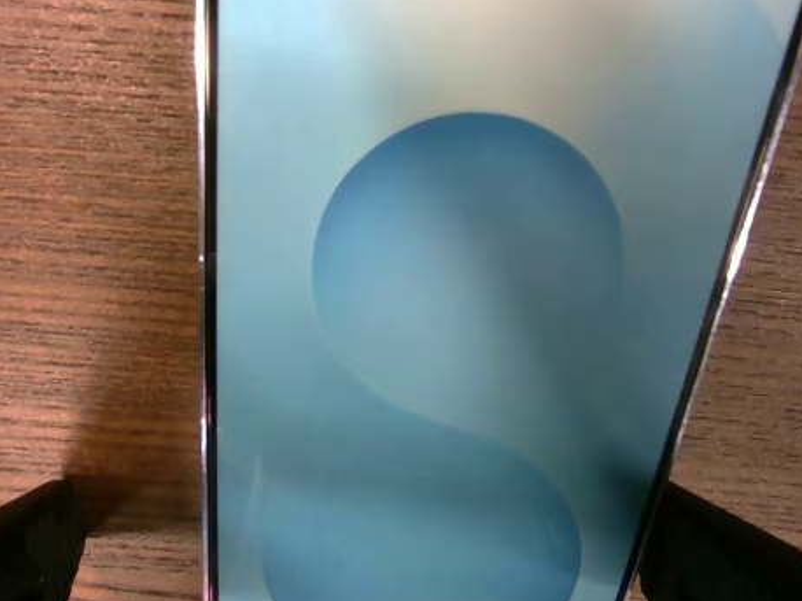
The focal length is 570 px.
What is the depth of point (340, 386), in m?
0.082
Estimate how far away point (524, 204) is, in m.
0.074
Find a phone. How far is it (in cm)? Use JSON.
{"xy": [487, 153], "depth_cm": 7.2}
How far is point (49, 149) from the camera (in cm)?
7.8
